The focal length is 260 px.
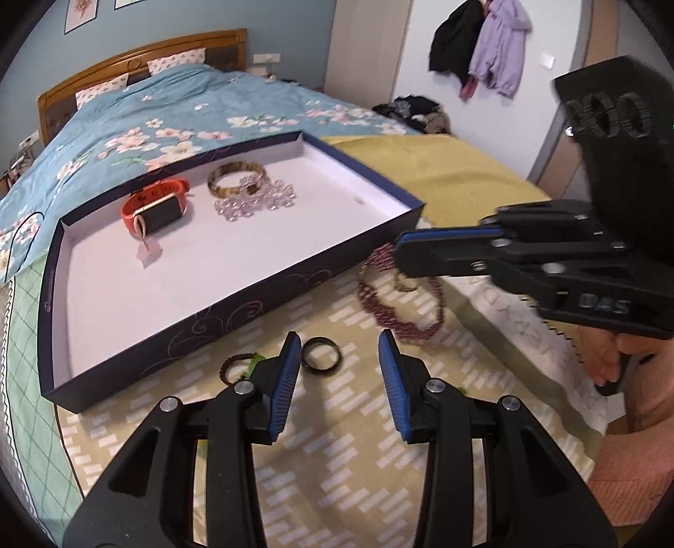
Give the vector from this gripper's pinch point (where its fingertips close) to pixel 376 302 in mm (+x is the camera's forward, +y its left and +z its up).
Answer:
(35, -24, 15)

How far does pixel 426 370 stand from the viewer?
0.088m

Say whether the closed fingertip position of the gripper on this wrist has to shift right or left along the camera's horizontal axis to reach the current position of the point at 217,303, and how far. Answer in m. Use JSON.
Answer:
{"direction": "left", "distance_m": 0.057}

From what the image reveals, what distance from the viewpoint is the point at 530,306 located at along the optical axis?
179mm

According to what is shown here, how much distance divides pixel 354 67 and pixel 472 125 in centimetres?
123.4

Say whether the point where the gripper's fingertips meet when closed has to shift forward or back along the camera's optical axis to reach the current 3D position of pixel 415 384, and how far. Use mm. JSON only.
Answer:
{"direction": "back", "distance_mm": 50}

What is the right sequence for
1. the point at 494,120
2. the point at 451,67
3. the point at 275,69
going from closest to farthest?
the point at 451,67
the point at 494,120
the point at 275,69

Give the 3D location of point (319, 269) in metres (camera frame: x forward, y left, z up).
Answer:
(0.154, 0.012, 0.001)

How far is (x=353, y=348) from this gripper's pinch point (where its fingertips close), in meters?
0.017

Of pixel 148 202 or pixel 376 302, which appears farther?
pixel 148 202

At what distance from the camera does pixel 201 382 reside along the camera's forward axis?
0.375 feet

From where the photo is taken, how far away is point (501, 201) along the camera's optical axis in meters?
0.303

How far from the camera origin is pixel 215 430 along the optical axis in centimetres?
5.6

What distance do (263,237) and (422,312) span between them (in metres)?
0.127

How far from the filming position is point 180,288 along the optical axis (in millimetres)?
148

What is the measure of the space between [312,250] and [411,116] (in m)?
1.608

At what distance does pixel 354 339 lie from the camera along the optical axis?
146 mm

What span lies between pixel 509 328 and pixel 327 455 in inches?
6.07

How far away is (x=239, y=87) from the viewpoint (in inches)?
41.37

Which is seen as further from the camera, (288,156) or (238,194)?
(288,156)

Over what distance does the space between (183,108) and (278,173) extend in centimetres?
92.7

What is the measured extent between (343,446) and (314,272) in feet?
0.320

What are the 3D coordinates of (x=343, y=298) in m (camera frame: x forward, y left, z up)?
(0.165, -0.002, -0.017)

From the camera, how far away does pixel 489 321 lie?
16.6 centimetres

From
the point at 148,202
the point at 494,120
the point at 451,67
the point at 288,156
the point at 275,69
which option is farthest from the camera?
the point at 275,69

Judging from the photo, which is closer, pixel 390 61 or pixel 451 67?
pixel 451 67

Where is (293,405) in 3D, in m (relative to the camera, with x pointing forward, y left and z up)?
(0.116, 0.023, -0.067)
